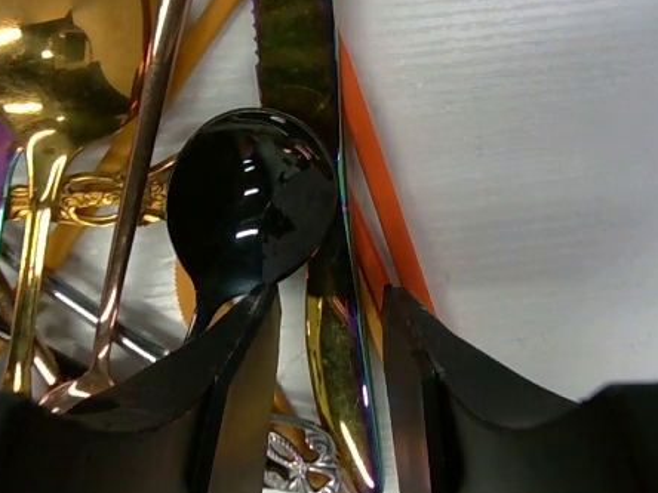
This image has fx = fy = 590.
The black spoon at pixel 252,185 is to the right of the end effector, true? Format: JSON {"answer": false}
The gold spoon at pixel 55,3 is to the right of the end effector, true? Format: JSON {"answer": false}
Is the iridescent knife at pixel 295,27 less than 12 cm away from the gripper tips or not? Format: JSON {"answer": true}
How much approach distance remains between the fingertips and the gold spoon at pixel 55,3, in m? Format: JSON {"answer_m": 0.033}
